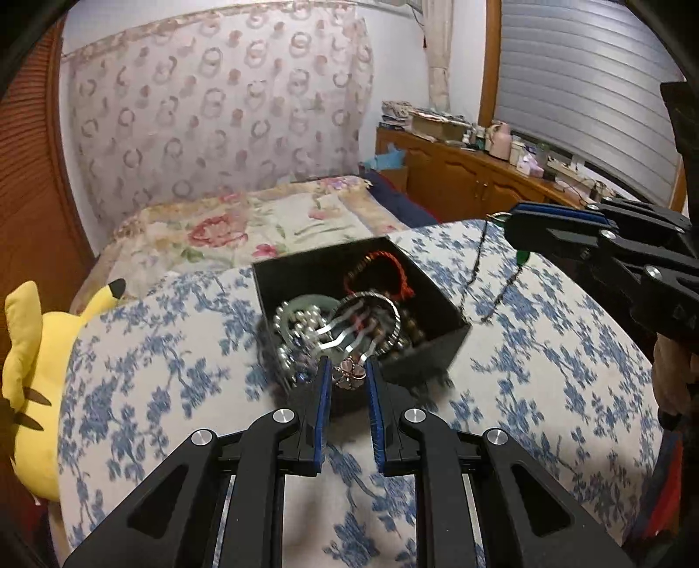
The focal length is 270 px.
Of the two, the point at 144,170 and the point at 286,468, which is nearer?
the point at 286,468

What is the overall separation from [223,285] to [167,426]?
0.166m

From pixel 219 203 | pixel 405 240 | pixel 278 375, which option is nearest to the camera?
pixel 278 375

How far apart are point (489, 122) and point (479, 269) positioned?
6.083 feet

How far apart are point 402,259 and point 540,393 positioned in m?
0.181

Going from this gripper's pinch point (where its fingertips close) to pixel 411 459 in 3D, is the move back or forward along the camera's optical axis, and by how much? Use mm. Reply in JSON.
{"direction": "back", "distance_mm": 66}

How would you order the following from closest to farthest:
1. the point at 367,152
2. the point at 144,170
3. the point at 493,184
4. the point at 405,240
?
1. the point at 405,240
2. the point at 493,184
3. the point at 144,170
4. the point at 367,152

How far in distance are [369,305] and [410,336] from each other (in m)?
0.044

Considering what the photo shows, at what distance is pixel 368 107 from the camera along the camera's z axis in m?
1.797

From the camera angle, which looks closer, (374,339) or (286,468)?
(286,468)

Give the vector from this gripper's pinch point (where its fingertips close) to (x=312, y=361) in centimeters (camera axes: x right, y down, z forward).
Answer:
(-2.5, 1.0, 5.1)

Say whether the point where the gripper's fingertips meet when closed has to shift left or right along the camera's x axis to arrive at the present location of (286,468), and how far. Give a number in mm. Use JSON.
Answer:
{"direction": "left", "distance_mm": 18}

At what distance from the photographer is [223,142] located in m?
1.509

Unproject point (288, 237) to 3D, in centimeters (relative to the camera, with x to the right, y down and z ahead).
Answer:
(-21.2, -21.3, 91.4)

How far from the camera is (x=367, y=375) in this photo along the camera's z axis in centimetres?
10.6

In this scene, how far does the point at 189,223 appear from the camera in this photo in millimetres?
998

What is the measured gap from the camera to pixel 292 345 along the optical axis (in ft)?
0.627

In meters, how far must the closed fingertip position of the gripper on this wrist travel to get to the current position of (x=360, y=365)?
0.006

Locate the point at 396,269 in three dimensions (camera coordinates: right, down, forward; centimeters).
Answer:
(4.3, -2.5, 24.3)

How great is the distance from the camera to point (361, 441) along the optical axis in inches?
6.50

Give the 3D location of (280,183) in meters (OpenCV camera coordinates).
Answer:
(-0.539, -0.892, 1.918)

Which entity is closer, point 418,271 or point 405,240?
point 418,271

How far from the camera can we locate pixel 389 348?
20.8 cm

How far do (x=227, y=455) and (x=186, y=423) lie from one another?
13.6 cm

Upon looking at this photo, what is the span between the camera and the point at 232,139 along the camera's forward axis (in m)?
1.527

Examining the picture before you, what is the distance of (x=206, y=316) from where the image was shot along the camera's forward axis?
24.1cm

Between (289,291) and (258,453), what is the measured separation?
0.188 metres
